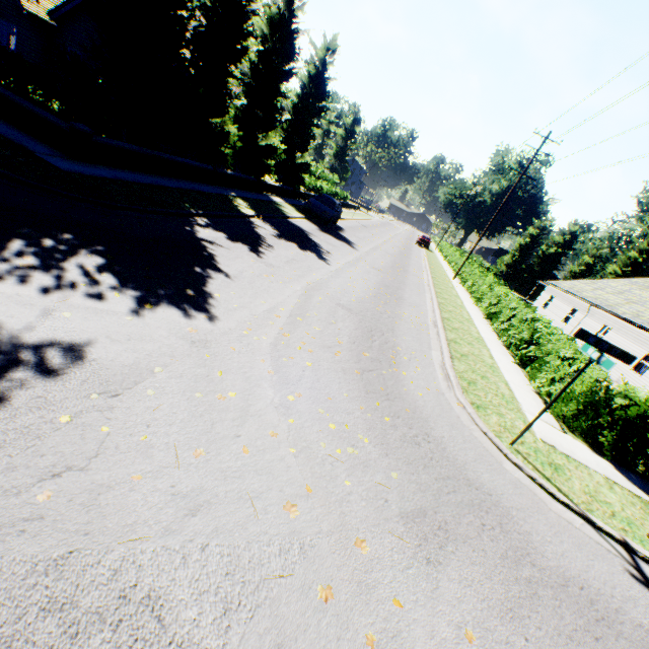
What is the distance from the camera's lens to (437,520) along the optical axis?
3914 millimetres

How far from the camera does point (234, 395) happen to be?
4.19 m

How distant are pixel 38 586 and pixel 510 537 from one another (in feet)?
16.0

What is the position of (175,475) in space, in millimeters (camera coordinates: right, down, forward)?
(-1369, 1388, 2990)

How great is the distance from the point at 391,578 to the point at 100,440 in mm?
2989

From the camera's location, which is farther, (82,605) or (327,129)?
(327,129)

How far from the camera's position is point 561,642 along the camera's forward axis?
3.27 meters

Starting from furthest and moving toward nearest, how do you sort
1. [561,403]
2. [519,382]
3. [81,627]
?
[519,382] > [561,403] > [81,627]

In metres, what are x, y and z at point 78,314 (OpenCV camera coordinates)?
(-3.18, -0.12, 4.20)

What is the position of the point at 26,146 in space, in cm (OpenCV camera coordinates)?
(-789, -472, 860)

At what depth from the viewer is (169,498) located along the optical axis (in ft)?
9.18

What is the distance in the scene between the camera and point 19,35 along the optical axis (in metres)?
18.6

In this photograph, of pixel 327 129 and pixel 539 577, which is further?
pixel 327 129

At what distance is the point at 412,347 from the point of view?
888cm

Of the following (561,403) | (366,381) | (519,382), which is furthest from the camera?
(519,382)

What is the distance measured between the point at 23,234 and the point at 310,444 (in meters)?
5.61

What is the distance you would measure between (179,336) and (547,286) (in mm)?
38946

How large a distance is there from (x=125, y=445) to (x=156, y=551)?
1008mm

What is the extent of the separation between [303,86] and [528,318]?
21.3 m

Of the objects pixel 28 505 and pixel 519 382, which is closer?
pixel 28 505

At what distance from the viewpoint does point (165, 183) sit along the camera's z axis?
39.1ft

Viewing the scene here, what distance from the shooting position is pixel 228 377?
175 inches

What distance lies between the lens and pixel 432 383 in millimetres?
7309
